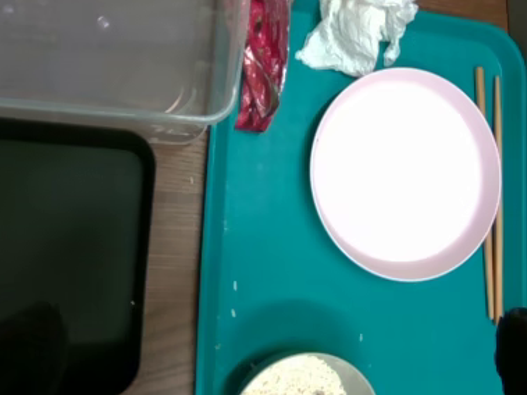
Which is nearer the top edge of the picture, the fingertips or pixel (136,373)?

The fingertips

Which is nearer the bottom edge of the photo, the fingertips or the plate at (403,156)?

The fingertips

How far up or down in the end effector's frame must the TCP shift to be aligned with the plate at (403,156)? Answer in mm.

Down 104 mm

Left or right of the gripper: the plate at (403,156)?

Right

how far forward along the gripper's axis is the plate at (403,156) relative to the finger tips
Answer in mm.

309 mm

